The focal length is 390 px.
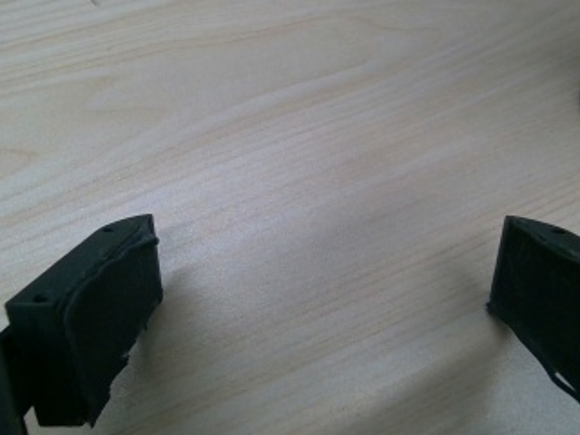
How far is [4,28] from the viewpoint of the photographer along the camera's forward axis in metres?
0.153

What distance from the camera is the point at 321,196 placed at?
11.7cm

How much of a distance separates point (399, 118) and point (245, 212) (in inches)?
2.39

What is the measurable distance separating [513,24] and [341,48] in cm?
6.9

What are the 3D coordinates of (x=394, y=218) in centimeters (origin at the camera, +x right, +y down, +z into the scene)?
(3.0, 0.0, 11.3)

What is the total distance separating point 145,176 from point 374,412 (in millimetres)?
91

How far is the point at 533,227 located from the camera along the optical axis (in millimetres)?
77

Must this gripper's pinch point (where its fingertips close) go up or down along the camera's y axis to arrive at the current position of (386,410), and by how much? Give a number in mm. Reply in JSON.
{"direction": "down", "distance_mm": 37}

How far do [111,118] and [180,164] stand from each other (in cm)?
3.1

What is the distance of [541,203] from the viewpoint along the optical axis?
0.115 m

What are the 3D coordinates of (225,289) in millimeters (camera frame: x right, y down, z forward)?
(-17, 19, 104)

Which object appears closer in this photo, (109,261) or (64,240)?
(109,261)

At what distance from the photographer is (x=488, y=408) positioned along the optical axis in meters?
0.091

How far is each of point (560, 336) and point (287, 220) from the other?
69mm

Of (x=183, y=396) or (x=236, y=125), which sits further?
(x=236, y=125)

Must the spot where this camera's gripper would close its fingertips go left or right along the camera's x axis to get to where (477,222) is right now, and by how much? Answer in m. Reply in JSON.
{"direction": "right", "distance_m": 0.043}

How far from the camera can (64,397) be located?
0.205 feet

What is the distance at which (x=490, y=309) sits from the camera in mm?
101

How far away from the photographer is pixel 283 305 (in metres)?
0.102

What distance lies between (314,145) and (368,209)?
28 millimetres

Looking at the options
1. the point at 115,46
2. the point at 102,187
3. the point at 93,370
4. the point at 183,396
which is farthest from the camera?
the point at 115,46

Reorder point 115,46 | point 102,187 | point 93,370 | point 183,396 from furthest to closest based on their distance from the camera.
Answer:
point 115,46
point 102,187
point 183,396
point 93,370

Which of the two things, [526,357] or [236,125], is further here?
[236,125]

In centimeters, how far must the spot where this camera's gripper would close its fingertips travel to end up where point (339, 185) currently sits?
1.8

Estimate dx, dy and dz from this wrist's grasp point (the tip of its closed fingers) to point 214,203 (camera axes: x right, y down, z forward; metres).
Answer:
(-0.033, -0.012, 0.003)

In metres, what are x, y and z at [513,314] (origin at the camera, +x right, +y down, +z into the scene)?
(0.048, 0.021, 0.083)

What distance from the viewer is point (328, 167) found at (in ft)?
0.399
